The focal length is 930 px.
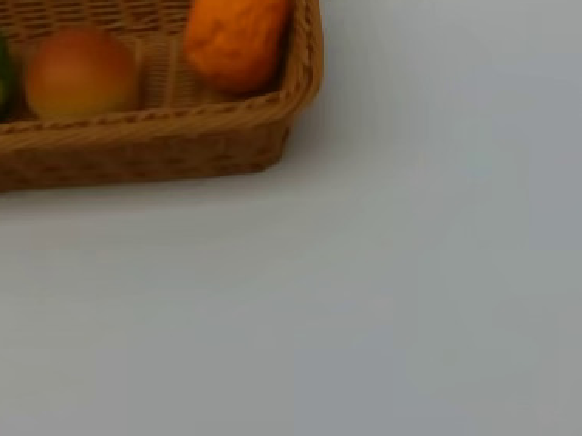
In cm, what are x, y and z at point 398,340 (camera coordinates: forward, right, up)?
(45.5, 5.3, -6.0)

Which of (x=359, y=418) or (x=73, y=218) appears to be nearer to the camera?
(x=359, y=418)

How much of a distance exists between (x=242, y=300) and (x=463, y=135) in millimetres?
174

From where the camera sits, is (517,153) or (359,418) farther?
(517,153)

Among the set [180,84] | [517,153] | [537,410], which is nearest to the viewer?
[537,410]

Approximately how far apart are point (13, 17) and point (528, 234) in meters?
0.372

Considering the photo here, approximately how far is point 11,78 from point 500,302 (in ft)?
1.039

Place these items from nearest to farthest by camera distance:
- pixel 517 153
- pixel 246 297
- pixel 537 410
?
1. pixel 537 410
2. pixel 246 297
3. pixel 517 153

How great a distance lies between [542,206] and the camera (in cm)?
51.0

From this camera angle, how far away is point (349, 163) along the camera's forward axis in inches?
21.64

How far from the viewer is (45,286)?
0.505 m

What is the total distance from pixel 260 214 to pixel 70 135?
0.371 ft

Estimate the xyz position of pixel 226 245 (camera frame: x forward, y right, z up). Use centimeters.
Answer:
(51.4, -3.5, -1.5)

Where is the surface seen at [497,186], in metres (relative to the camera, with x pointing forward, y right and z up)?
(0.524, 0.116, 0.018)

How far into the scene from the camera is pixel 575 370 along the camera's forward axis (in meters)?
0.434

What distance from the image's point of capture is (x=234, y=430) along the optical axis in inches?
16.90

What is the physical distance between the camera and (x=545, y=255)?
48.4cm

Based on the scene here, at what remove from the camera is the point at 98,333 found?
479 millimetres

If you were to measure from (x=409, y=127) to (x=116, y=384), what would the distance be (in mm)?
236

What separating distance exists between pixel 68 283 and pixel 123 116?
3.75 inches

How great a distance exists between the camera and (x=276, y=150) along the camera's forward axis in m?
0.537

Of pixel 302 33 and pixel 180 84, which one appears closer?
pixel 302 33

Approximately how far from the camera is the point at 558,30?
61.9cm
